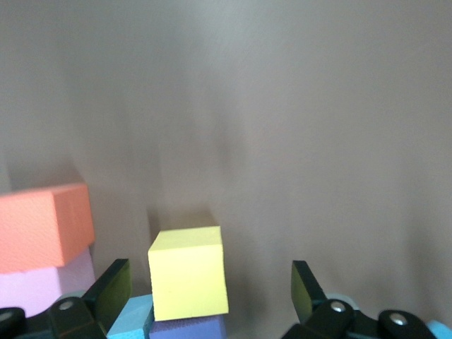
Do I correct left or right to get aligned with the purple block @ (x=187, y=328)? -> left
How far sideways must you move the gripper to be aligned with the lilac block @ (x=39, y=287)? (in centimetres) -> 14.2 cm to the left
What lateral correction lines the TCP up with the yellow block @ (x=187, y=272)? (in centimetres) -> 2.3 cm to the left
How far is the light blue block @ (x=131, y=318) from my fingertips? (in centimetres) -> ~12.0 cm
how far sideways is the orange block @ (x=43, y=225) from the tool tip
(in centimetres) -> 13.4 cm to the left
